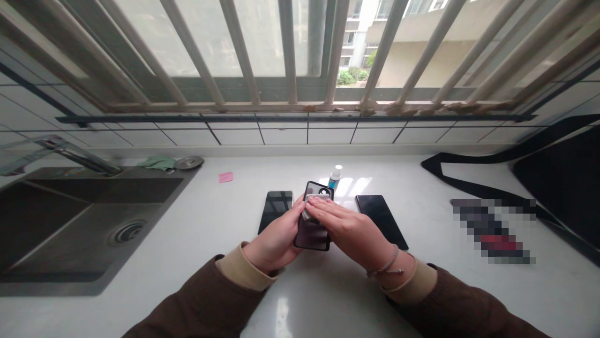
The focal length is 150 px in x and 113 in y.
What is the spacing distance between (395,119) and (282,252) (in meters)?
0.52

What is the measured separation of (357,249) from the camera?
8.78 inches

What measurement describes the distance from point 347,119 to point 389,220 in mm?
372

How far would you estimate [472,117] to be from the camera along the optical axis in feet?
1.43

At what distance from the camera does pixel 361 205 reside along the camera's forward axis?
38.6 centimetres

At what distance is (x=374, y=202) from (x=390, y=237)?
0.347 ft

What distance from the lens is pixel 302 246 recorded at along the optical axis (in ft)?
0.84

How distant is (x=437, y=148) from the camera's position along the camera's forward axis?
0.53 metres

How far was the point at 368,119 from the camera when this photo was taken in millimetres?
439

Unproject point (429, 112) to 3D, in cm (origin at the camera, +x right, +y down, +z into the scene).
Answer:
(35.1, -21.5, 42.2)

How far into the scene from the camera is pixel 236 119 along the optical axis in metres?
0.43

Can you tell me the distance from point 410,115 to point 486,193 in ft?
1.19

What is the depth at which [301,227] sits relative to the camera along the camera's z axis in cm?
27.5

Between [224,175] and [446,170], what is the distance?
0.68 metres

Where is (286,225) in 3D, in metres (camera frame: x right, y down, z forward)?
(-0.028, 0.117, 0.236)

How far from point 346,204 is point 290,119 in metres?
0.36

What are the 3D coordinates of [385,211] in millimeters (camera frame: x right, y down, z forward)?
(197, 136, 367)

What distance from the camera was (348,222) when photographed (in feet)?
0.76
